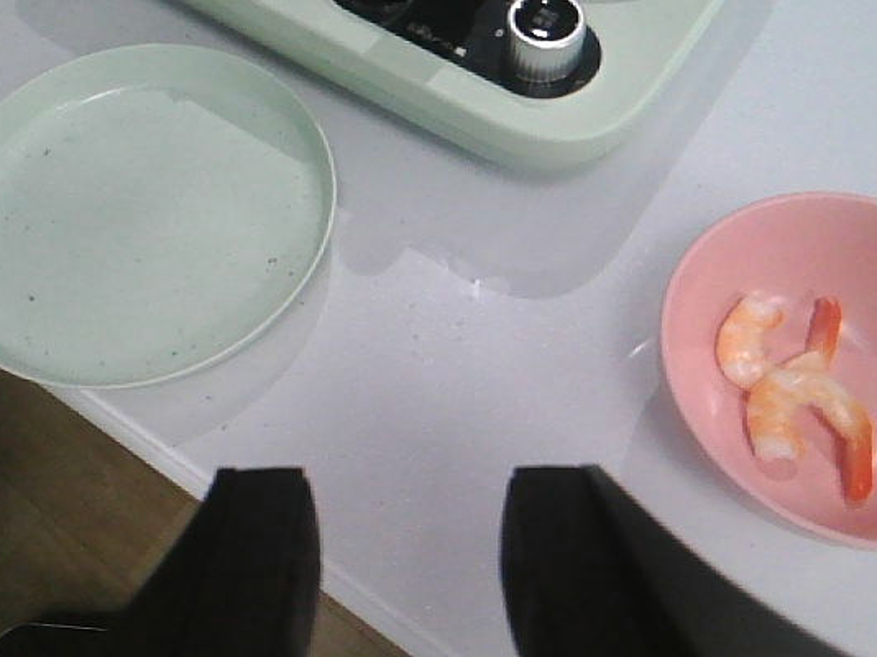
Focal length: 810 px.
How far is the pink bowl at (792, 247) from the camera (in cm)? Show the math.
Physical size: about 12.5 cm
Edges: (791, 194), (791, 519)
Size in the image = 519 - 194 = 325 px
Distance = focal length * physical size / size in the image = 810 * 12.5 / 325 = 31.2 cm
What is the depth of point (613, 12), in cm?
36.2
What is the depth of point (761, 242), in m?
0.325
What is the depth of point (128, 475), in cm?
116.4
